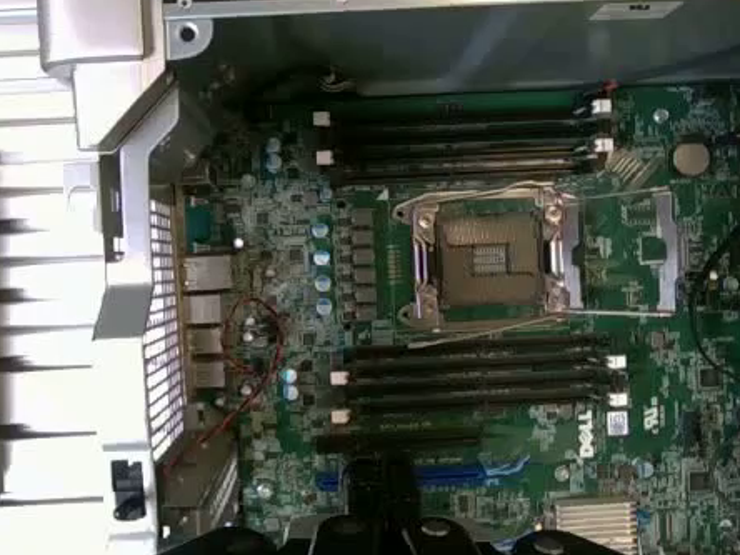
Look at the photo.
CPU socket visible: Yes.
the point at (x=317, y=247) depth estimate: 35.7 cm.
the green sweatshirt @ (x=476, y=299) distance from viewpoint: Not in this picture.
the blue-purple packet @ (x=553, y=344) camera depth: Blue-purple packet not visible.
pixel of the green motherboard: (x=280, y=295)
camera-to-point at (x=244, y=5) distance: 20.6 cm.
